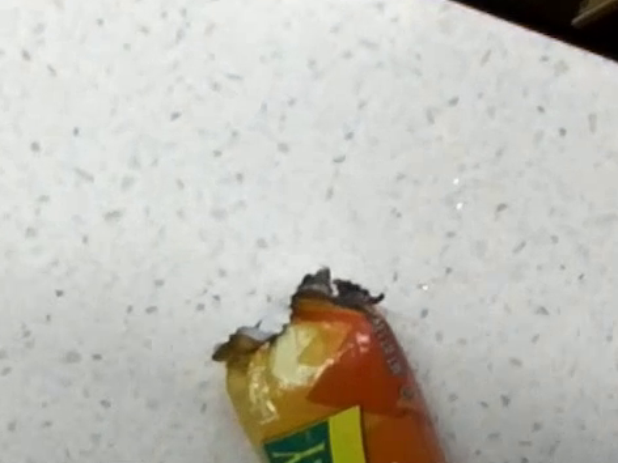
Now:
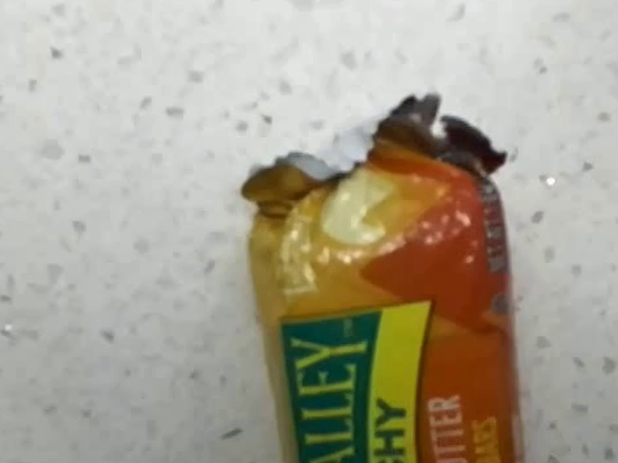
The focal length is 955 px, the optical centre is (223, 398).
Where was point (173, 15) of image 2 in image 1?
[133, 245]
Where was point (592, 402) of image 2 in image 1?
[501, 428]
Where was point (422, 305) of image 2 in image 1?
[354, 408]
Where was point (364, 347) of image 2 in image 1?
[323, 446]
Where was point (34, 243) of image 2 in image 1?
[77, 423]
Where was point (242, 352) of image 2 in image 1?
[243, 459]
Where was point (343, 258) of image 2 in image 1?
[292, 390]
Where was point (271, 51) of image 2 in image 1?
[207, 252]
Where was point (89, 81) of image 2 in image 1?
[87, 304]
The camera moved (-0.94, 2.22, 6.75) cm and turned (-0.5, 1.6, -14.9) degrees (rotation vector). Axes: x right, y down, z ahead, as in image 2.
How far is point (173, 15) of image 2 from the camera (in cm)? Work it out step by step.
Same point in image 1: (133, 245)
Lens distortion: small
Corrected for the turn = (133, 245) rotated by (0.5, -1.6, 14.9) degrees = (150, 215)
Disparity in y = 215 − 15 = 200 px
Pixels from centre = 215 − 398 = -183 px
Depth = (focal length × move down − pixels from centre × move ahead) ÷ disparity = (955 × 2.22 − (-183) × 6.75) ÷ 200 = (2120.1 − (-1235.25)) ÷ 200 = 3355.35 ÷ 200 = 16.8 cm
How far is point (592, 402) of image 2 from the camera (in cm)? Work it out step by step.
Same point in image 1: (501, 428)
Lens distortion: small
Corrected for the turn = (501, 428) rotated by (0.5, -1.6, 14.9) degrees = (457, 486)
Disparity in x = 457 − 592 = -135 px
Pixels from centre = 457 − 223 = 234 px
Depth = (focal length × move right − pixels from centre × move ahead) ÷ disparity = (955 × (-0.94) − 234 × 6.75) ÷ (-135) = (-897.7 − 1579.5) ÷ (-135) = -2477.2 ÷ (-135) = 18.3 cm
